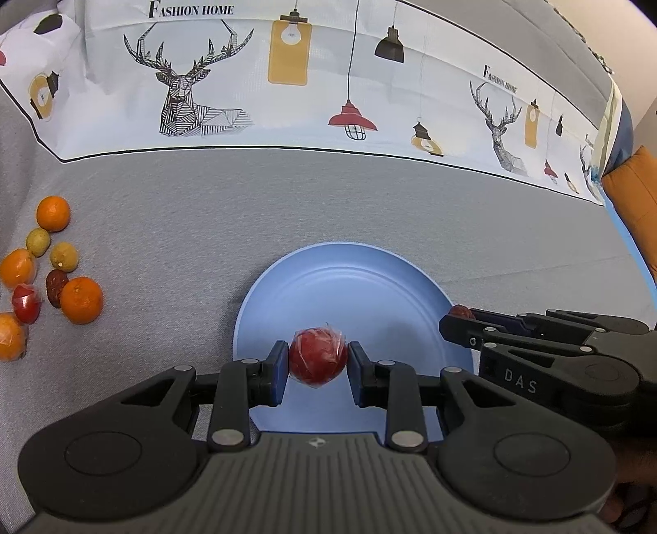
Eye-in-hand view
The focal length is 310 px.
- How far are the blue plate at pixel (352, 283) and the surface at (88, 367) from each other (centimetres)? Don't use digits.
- twenty-four centimetres
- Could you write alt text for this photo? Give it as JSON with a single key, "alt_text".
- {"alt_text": "A black gripper holds a plastic-wrapped red fruit over a light blue plate on a grey cloth, with small fruits to the left and a deer-and-lamp print along the top."}
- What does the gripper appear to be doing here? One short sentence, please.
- It seems to be holding a wrapped red fruit over a plate, either placing it there or picking it up.
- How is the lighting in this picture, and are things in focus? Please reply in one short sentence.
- The lighting is soft and even, and most of the scene is in clear focus.
